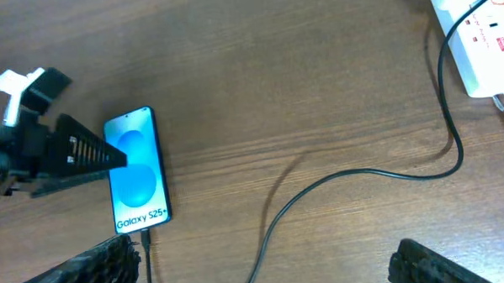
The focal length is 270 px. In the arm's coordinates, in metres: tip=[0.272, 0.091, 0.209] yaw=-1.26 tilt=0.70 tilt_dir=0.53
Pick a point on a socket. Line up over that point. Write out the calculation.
Socket: at (485, 38)
Going straight down, the gripper lands at: (302, 230)
Offset right in the image ≈ 0.205 m
Offset up in the image ≈ 0.205 m
Image right, in the arm's axes = (cos(yaw), sin(yaw)) = (cos(-1.26), sin(-1.26)) = (0.306, -0.952)
Image up, in the arm's axes = (-sin(yaw), cos(yaw)) = (0.952, 0.306)
Move = offset right * image right + offset up * image up = 0.205 * (0.306, -0.952) + 0.205 * (0.952, 0.306) = (0.258, -0.132) m
Target = tip + move = (0.272, 0.091) + (0.258, -0.132) = (0.530, -0.041) m
Length of the move = sqrt(0.258^2 + (-0.132)^2) = 0.290 m
Already lined up (within 0.02 m)? 0.290 >= 0.02, so no
